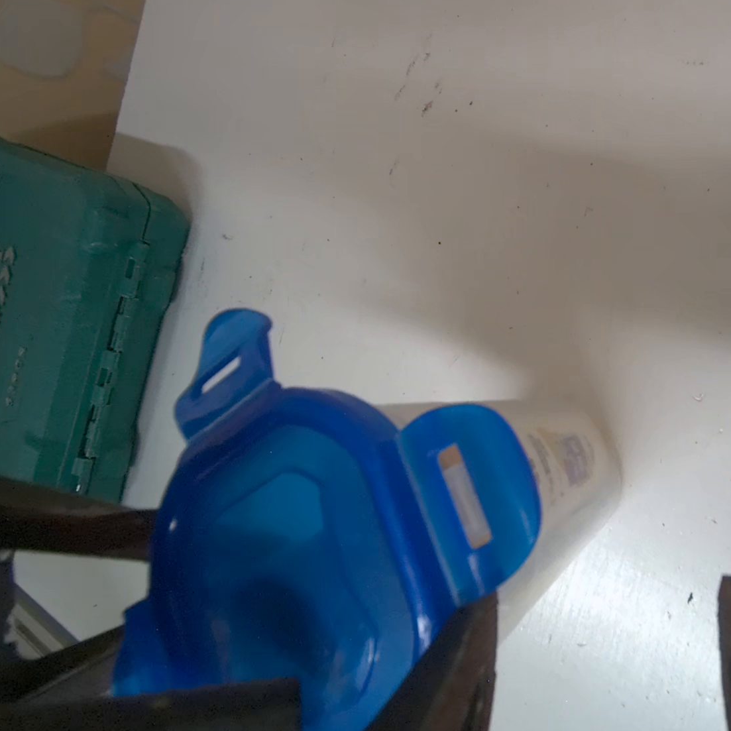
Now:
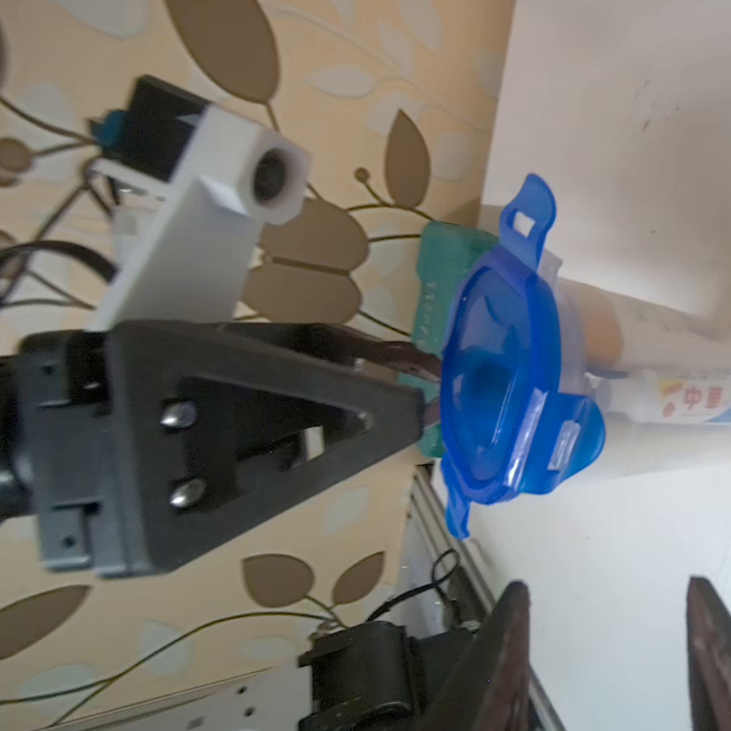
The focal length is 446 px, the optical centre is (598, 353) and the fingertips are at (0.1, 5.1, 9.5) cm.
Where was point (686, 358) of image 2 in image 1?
[530, 429]
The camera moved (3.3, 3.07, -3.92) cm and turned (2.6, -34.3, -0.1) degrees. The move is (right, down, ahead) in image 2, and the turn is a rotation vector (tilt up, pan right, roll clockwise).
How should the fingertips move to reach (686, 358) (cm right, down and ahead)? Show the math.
In image 1: (530, 429)
Lens distortion: small
Without the rotation = (530, 429) rotated by (-2.6, 34.3, 0.1) degrees = (813, 459)
Disparity in x = 813 − 686 = 127 px
Pixels from centre = 813 − 598 = 215 px
Depth = (focal length × move right − pixels from centre × move ahead) ÷ disparity = (446 × 3.3 − 215 × (-3.92)) ÷ 127 = (1471.8 − (-842.8)) ÷ 127 = 2314.6 ÷ 127 = 18.2 cm
Right of the camera = (x − centre x) × depth ÷ focal length = (686 − 598) × 18.2 ÷ 446 = 3.6 cm
Down from the camera = (y − centre y) × depth ÷ focal length = (358 − 353) × 18.2 ÷ 446 = 0.2 cm
From the fingertips = (right, down, depth) − fingertips = (3.6, 0.2, 18.2) − (0.1, 5.1, 9.5) = (3.5, -4.9, 8.7) cm
Between the fingers? no
